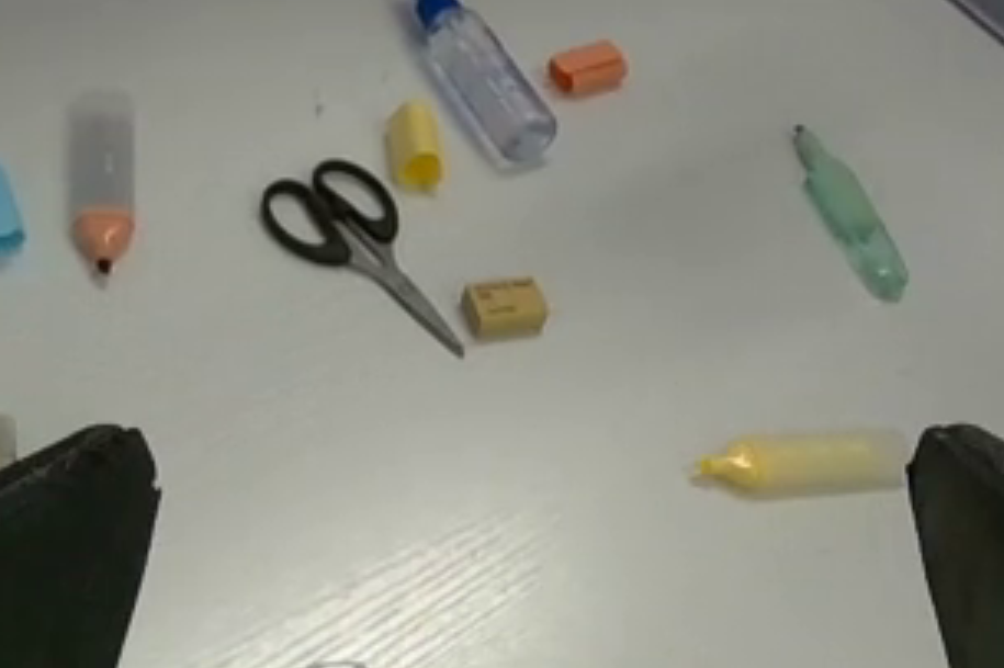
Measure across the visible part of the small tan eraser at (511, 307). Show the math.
Actual size ≈ 3.4 cm
Opposite edges: (466, 313), (544, 303)
Size in pixels = √((544 - 466)² + (313 - 303)²) = 79 px
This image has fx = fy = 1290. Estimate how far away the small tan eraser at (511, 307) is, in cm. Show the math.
Distance from the camera = focal length · actual size / size in pixels = 1290 · 3.4 / 79 = 55.5 cm
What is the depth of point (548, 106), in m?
0.67
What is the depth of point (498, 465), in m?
0.51
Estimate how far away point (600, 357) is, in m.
0.56
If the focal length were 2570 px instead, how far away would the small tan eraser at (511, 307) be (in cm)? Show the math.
Distance from the camera = focal length · actual size / size in pixels = 2570 · 3.4 / 79 = 110.6 cm
